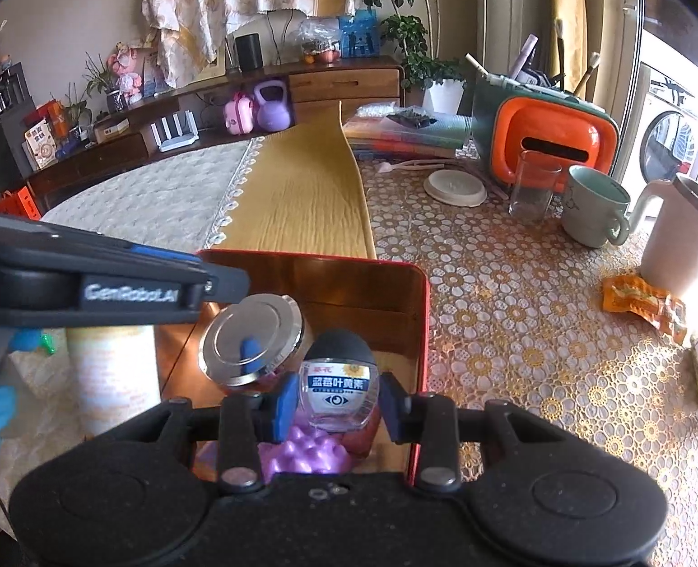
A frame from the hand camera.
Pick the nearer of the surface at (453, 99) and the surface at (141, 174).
That's the surface at (141, 174).
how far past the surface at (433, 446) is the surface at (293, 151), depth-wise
Close to 46.0 centimetres.
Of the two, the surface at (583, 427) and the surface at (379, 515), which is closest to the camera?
The surface at (379, 515).
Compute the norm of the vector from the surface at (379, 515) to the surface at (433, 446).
The distance is about 2.4 centimetres.
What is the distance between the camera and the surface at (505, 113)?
Estimated at 33.3 centimetres.
